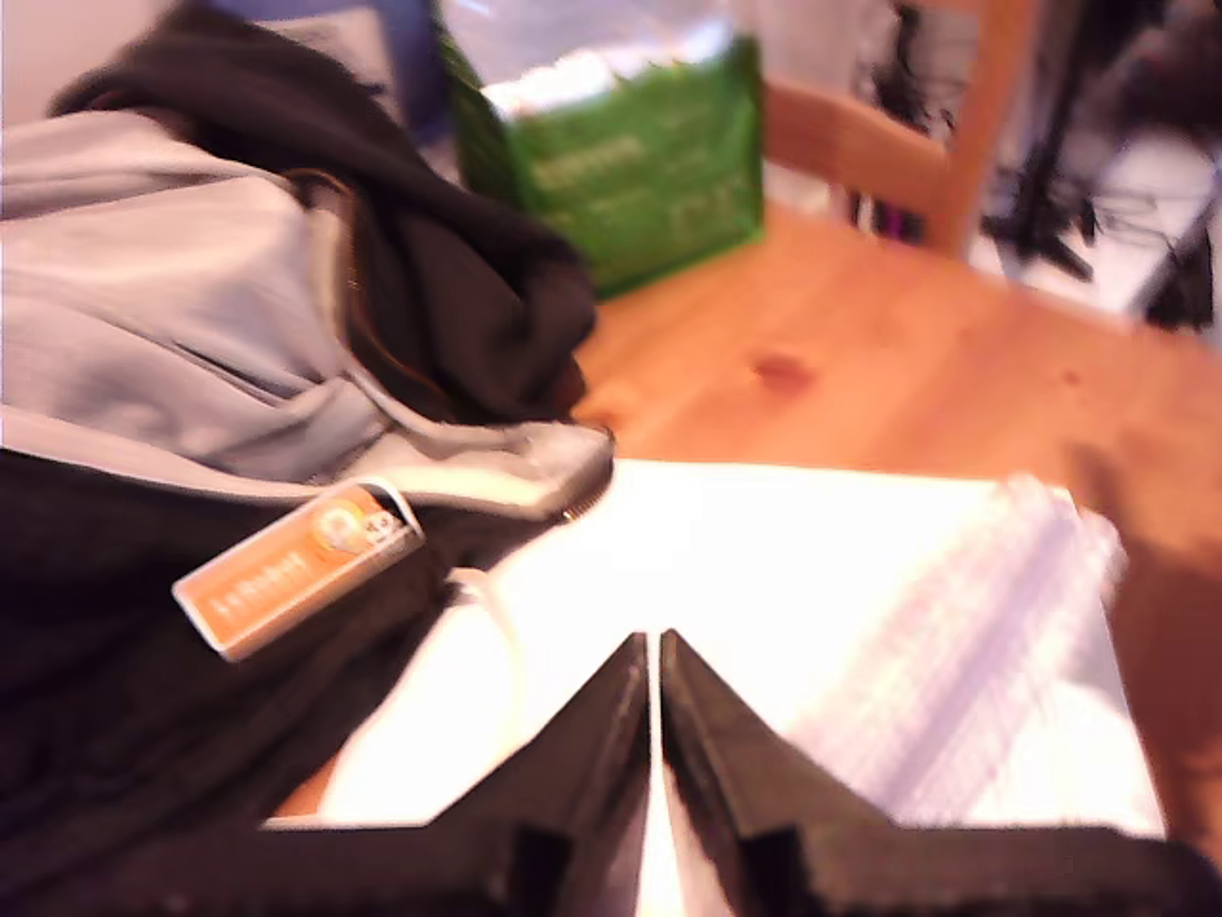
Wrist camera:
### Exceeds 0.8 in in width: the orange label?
Yes.

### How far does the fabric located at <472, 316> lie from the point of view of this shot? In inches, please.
16.7

